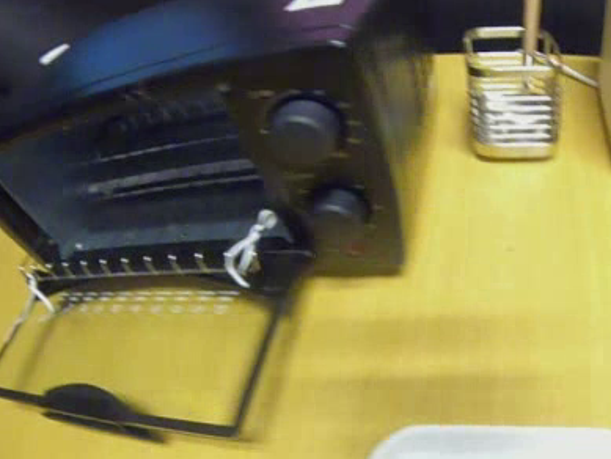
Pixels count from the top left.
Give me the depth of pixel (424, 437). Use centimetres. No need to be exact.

26

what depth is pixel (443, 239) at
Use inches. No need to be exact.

15

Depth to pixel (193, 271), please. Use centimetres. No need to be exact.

36

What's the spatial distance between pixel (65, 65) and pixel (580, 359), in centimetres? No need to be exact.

46

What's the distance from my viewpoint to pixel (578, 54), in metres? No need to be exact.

0.65

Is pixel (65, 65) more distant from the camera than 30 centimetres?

Yep.

